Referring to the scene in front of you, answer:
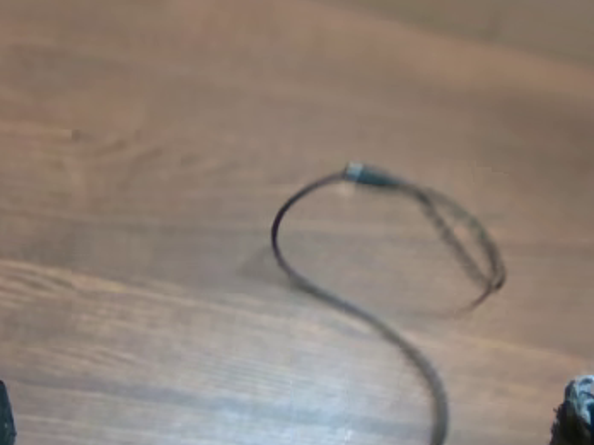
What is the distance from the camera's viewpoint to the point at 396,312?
1.380ft

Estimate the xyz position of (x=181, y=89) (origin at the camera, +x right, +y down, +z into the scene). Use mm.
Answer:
(-102, -118, 490)

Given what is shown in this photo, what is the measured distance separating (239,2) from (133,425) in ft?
1.39

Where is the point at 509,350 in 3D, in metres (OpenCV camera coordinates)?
(0.163, 0.098, 0.427)

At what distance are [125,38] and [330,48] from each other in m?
0.20

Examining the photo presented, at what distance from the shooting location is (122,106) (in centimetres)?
46.5

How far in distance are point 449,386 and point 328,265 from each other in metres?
0.12

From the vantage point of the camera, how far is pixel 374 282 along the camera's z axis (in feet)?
1.41

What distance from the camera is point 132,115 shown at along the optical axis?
18.20 inches

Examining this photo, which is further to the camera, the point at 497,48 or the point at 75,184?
the point at 497,48

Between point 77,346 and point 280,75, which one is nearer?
point 77,346

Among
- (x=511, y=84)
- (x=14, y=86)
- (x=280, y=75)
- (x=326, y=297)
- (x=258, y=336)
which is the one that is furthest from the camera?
(x=511, y=84)

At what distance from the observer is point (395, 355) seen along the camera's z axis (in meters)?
0.40

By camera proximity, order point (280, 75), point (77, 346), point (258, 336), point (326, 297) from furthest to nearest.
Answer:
1. point (280, 75)
2. point (326, 297)
3. point (258, 336)
4. point (77, 346)

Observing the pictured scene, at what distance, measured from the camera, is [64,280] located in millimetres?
375

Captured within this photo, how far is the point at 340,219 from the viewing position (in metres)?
0.46

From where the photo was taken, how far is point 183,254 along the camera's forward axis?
406 millimetres

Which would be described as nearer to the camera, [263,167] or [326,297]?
[326,297]

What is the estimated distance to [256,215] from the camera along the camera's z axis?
43.8cm

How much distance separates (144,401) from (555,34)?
58.4 centimetres

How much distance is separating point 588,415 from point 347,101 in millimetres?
467

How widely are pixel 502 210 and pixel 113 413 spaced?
363mm

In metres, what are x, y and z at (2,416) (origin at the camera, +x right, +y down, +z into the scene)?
(-0.049, 0.033, 0.092)
